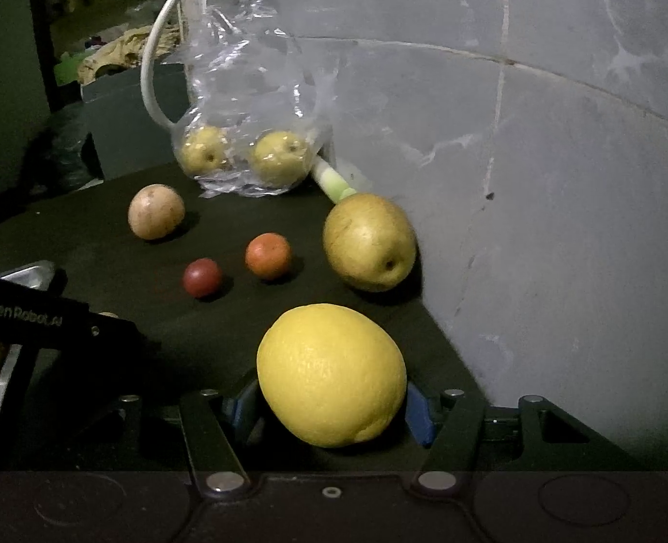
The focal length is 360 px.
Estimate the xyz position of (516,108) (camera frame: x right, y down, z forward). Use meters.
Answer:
(0.066, -0.060, 0.110)

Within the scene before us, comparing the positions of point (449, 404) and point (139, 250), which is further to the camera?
point (139, 250)

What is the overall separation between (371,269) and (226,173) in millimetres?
222

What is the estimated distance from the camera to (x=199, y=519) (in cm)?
4.2

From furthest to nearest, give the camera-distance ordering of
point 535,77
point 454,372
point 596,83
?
point 454,372
point 535,77
point 596,83

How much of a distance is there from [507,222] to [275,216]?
21.1 centimetres

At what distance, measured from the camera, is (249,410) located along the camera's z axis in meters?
0.110

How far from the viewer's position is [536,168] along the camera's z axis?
0.110m

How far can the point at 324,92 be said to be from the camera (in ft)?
0.995

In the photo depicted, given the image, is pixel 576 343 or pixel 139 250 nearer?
pixel 576 343

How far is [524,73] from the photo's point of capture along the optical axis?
10.0 cm

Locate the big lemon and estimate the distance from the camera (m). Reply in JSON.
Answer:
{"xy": [331, 376], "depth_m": 0.110}

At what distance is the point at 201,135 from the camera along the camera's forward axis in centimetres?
34.3

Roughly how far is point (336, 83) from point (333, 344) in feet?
0.793

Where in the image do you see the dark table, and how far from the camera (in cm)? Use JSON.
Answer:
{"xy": [133, 256], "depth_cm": 27.1}

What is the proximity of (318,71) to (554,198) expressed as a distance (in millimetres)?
269

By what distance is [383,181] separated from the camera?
24.0 cm

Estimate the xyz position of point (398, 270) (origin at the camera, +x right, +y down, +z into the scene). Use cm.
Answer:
(3.6, -0.1, 20.0)

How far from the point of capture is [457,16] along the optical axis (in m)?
0.120
